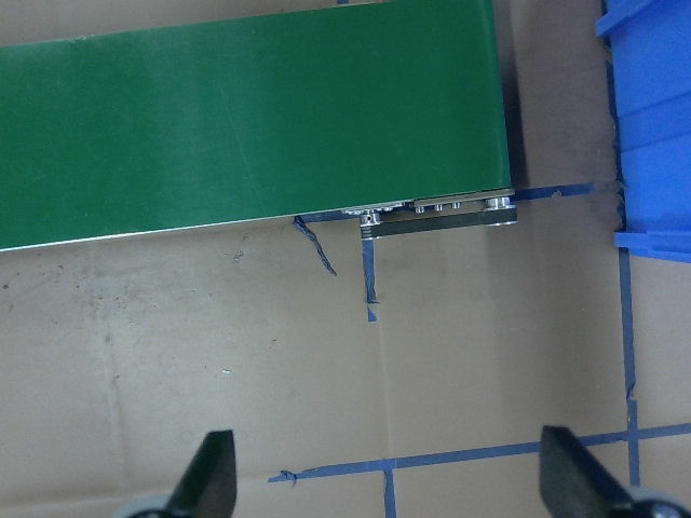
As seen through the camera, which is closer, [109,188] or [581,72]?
[109,188]

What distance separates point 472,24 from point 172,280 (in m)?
0.329

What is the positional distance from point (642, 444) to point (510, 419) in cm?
13.3

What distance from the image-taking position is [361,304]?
0.462 meters

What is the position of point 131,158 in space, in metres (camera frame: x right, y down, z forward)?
(-0.163, -0.076, 0.378)

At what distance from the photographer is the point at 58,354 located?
45.6 centimetres

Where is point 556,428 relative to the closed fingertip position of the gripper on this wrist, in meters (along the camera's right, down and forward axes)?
(0.047, -0.010, -0.020)

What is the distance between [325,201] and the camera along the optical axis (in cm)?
38.2

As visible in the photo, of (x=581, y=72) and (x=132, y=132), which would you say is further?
(x=581, y=72)

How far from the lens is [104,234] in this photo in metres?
0.377

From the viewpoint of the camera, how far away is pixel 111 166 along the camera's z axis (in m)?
0.378

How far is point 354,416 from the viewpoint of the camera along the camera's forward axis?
0.469 metres

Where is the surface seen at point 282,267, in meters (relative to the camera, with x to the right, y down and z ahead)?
(-0.060, 0.007, 0.457)

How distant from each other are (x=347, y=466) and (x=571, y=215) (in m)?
0.313

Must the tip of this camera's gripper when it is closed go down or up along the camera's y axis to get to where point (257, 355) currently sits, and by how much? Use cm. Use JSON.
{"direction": "down", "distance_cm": 3.1}

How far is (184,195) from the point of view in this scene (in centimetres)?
38.0

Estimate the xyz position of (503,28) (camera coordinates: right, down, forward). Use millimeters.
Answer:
(139, -206, 448)

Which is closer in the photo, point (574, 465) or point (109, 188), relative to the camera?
point (574, 465)

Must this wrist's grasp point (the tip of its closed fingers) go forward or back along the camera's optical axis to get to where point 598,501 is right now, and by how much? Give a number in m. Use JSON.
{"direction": "back", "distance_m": 0.049}

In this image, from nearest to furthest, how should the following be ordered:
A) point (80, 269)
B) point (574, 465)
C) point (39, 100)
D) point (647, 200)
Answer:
point (574, 465) < point (39, 100) < point (647, 200) < point (80, 269)

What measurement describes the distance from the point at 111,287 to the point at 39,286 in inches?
2.55

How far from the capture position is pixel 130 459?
465 mm

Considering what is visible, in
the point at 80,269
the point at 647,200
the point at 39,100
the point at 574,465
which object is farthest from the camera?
the point at 80,269

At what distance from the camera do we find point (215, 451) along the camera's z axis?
13.0 centimetres

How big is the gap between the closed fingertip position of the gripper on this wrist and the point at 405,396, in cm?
32.0

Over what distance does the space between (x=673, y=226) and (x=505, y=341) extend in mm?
167

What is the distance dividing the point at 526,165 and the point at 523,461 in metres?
0.278
